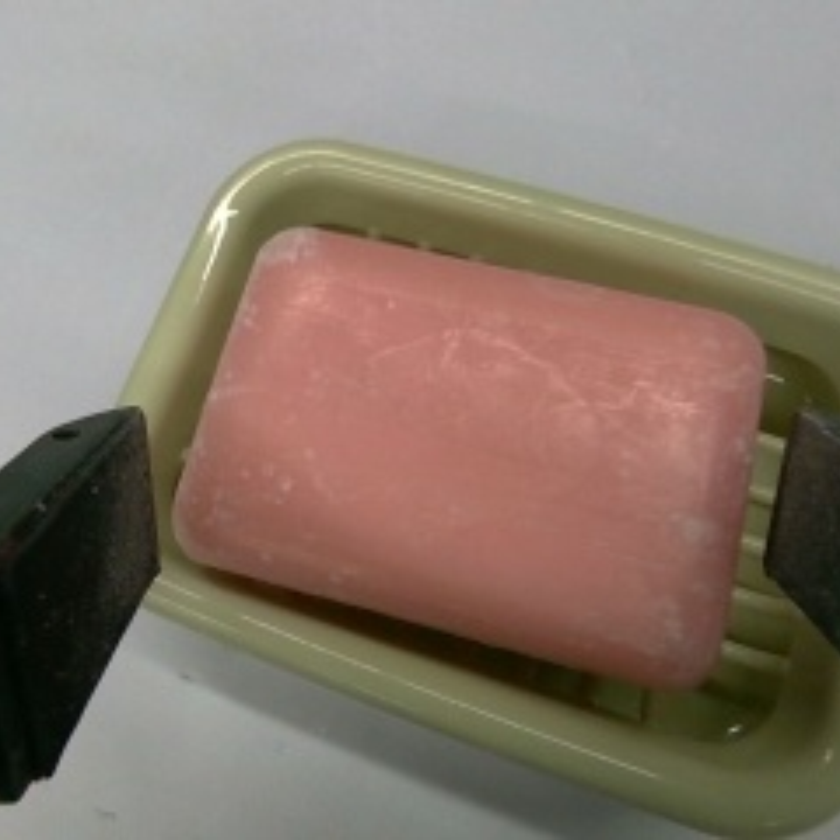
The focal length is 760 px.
1. length the pink soap bar at pixel column 467, row 470 please
Give it in centimeters. Return JSON.
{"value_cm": 7.5}
2. How far is the pink soap bar at pixel column 467, row 470 from me, looking through this camera in centimeters? Return JSON.
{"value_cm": 10.3}
3. What would you say the width of the pink soap bar at pixel column 467, row 470 is in centimeters? Return JSON.
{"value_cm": 5.1}
4. depth of the soap dish at pixel column 740, row 757
Give it in centimeters. Return JSON.
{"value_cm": 10.4}
